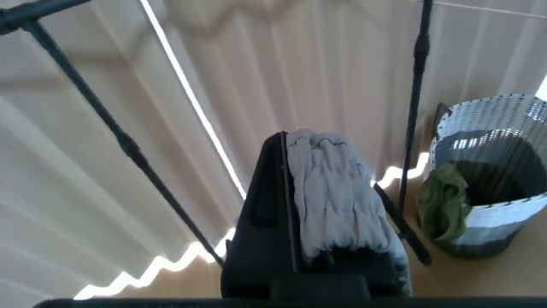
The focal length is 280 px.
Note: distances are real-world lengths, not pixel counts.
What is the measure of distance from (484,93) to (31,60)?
5.050 feet

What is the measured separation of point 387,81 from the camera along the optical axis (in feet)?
3.249

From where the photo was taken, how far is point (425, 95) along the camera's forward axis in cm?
108.5

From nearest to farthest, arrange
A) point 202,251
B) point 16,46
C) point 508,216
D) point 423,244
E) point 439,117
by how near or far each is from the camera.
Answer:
1. point 16,46
2. point 508,216
3. point 439,117
4. point 423,244
5. point 202,251

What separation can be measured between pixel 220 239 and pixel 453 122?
1.096m

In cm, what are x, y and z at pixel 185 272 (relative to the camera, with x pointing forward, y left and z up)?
(130.6, 40.5, -56.5)

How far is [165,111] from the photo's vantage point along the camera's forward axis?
85.5 centimetres

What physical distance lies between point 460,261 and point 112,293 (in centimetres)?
151.3

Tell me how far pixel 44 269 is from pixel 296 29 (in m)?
1.328

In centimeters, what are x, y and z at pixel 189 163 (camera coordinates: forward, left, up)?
(101.7, 29.8, -4.4)

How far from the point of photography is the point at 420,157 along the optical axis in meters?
1.317

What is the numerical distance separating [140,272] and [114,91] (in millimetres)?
939

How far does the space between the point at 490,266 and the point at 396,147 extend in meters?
0.556

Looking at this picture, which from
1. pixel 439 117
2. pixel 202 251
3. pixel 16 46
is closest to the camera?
pixel 16 46

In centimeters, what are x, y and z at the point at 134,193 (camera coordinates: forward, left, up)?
(98.4, 48.1, -14.9)

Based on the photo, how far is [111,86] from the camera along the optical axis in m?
0.728

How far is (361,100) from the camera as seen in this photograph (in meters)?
1.029

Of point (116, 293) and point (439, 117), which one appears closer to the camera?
point (439, 117)

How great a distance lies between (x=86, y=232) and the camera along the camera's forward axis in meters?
1.036

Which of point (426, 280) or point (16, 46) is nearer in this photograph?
point (16, 46)

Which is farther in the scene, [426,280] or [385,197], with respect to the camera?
[385,197]

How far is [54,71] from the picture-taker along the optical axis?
672 millimetres

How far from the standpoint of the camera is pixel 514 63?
3.662ft
